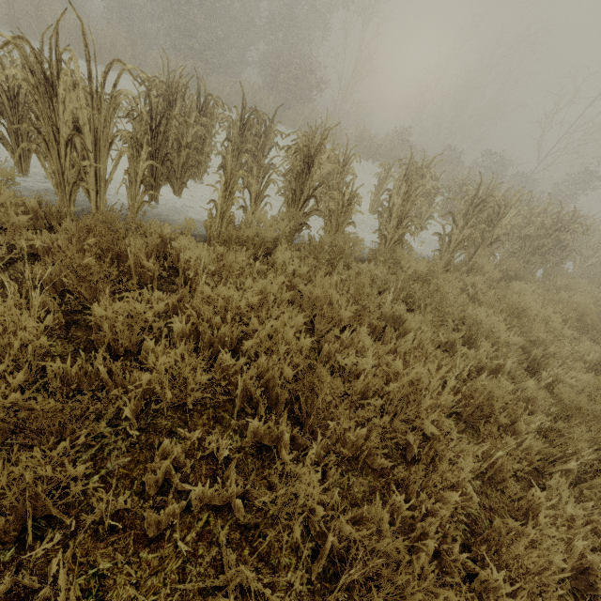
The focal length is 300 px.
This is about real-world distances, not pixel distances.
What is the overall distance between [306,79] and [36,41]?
51.4 feet

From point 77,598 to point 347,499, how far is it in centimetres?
154

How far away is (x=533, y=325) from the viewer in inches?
179

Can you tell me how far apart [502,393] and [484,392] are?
0.15 meters

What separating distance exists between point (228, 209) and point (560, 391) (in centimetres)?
461

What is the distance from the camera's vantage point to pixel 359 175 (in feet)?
49.3

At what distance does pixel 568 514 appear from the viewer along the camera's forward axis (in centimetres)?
216

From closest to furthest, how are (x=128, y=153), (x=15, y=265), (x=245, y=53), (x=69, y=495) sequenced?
1. (x=69, y=495)
2. (x=15, y=265)
3. (x=128, y=153)
4. (x=245, y=53)

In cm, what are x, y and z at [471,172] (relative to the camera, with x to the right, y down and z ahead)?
(1097, -820, 1923)

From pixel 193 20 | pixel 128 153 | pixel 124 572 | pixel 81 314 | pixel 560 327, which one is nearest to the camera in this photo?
pixel 124 572

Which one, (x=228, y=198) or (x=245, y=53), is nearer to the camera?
(x=228, y=198)

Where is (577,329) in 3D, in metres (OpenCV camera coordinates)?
(5.23, 0.54, 5.66)

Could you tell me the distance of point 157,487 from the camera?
177 centimetres

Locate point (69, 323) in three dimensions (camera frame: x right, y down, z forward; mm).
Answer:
(-1959, 195, 2543)

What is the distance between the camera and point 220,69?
2231 cm

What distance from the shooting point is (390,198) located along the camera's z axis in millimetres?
7012

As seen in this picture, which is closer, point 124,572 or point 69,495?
point 124,572

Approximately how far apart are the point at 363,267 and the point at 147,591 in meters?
4.18

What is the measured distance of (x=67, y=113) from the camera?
123 inches

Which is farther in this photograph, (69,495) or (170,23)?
(170,23)

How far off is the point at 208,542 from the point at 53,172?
4055 millimetres
